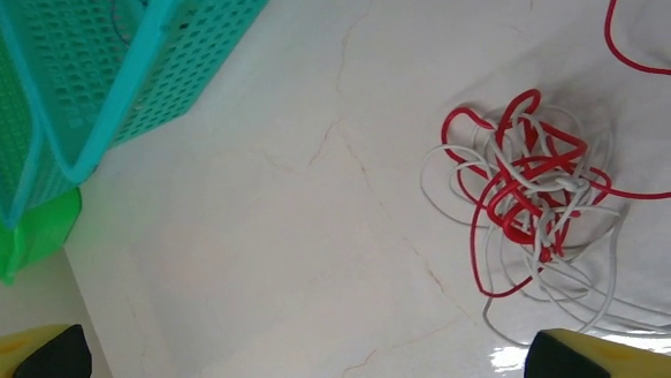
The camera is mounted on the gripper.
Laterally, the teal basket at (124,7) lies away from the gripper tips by 16.8 cm to the left.
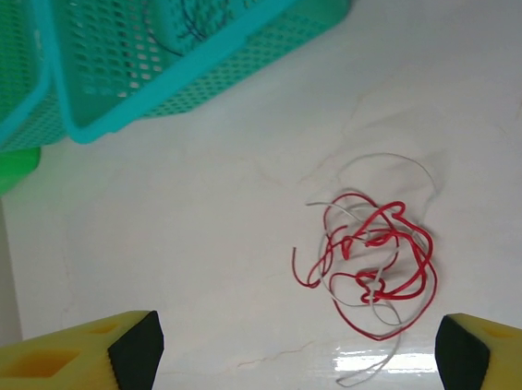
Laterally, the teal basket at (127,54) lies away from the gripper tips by 16.4 cm to the left.
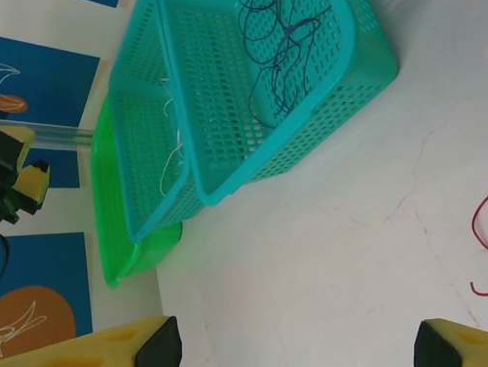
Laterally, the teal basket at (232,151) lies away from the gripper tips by 7.7 cm to the left.
